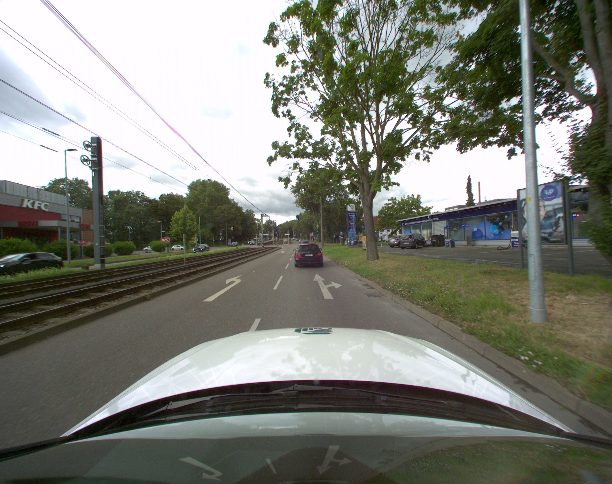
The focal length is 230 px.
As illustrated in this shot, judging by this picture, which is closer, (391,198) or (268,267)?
(268,267)

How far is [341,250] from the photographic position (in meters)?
23.1

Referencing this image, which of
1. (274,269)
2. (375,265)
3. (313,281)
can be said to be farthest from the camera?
(274,269)

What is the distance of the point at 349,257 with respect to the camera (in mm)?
16581

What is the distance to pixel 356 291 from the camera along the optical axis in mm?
7062

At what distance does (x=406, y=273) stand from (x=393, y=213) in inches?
1766

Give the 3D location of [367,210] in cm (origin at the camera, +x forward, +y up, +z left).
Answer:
(1288, 168, -322)

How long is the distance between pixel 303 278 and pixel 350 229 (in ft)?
104

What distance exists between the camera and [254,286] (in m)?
8.15

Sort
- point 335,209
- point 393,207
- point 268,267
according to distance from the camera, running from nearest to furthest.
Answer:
1. point 268,267
2. point 335,209
3. point 393,207

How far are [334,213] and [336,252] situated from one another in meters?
19.2

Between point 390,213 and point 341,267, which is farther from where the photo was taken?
point 390,213

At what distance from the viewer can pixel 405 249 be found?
2439 cm

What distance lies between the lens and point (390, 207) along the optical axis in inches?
1917

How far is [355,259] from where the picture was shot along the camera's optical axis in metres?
15.0

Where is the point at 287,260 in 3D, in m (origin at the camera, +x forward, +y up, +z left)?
(19.32, -1.64, 1.90)

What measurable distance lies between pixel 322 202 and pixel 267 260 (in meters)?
23.7

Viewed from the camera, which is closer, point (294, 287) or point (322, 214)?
point (294, 287)

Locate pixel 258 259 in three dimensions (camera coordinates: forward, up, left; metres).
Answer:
(20.00, -1.60, 4.52)

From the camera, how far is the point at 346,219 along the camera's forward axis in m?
44.5

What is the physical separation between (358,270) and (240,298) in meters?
5.75

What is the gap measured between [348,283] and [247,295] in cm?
363

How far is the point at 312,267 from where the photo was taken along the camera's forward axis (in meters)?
13.6
